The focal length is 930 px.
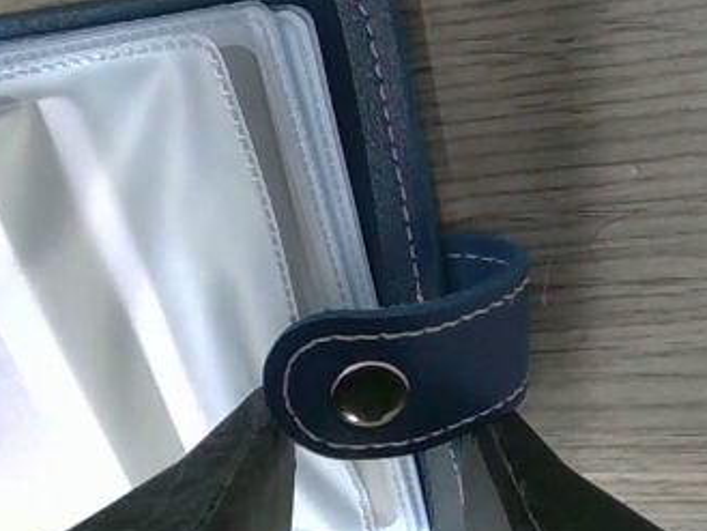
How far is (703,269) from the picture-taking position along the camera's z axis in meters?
0.131

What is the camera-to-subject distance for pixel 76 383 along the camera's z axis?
0.155 m

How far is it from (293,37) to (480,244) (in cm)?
3.9

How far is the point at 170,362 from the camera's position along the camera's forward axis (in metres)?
0.156

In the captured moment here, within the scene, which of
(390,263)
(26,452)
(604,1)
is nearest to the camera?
(604,1)

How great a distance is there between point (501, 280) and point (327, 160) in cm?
3.0

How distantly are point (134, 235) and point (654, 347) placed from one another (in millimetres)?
82

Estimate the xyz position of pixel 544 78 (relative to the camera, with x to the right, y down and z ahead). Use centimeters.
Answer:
(2.6, -2.5, 12.4)

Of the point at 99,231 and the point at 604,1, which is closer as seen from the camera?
the point at 604,1

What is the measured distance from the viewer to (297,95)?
130mm

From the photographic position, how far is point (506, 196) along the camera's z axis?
133mm

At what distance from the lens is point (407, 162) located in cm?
13.2

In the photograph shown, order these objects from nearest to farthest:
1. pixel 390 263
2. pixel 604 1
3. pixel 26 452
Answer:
pixel 604 1 → pixel 390 263 → pixel 26 452

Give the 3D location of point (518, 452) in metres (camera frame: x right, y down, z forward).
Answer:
(0.020, 0.023, 0.111)

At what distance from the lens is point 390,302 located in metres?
0.141

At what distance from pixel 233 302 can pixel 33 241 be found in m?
0.032

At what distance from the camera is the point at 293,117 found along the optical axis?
5.17 inches

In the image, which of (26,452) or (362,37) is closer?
(362,37)

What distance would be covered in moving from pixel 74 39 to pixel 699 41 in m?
0.086

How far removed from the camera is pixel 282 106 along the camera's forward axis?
0.430ft

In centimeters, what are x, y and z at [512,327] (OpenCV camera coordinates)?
(2.2, 0.8, 12.5)

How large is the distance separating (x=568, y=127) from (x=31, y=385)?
3.81 inches
